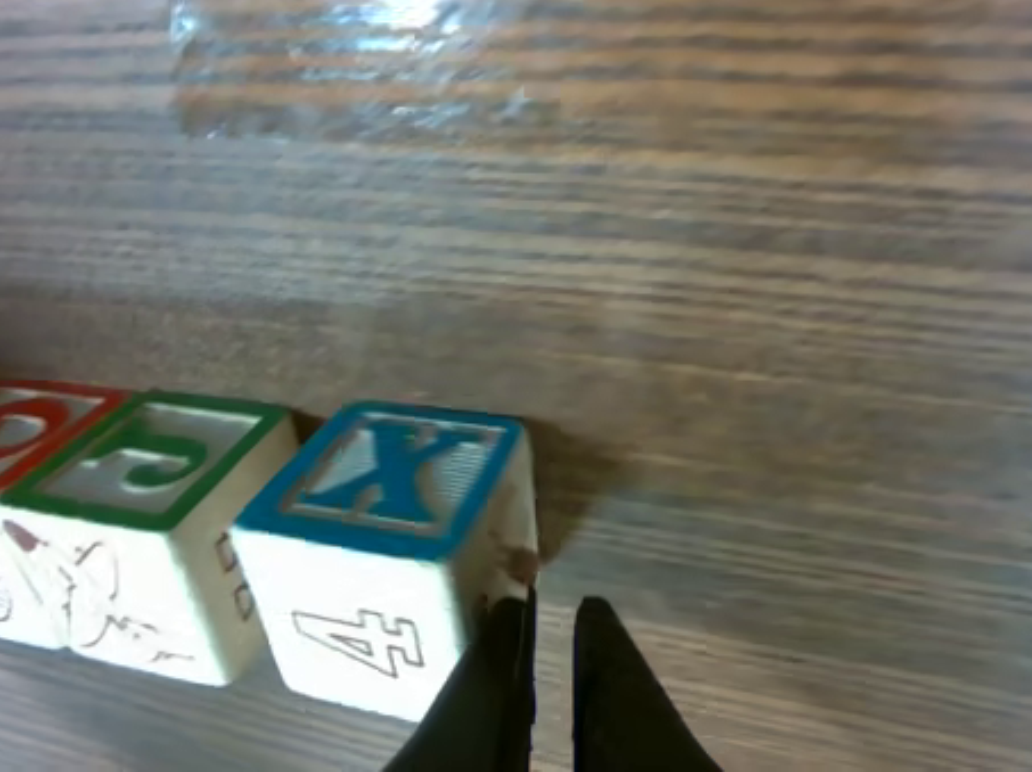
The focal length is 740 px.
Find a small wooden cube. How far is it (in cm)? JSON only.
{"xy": [386, 531], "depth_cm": 8.7}
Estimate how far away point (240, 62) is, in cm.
8.9
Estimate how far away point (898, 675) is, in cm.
11.0
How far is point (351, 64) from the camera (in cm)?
8.6
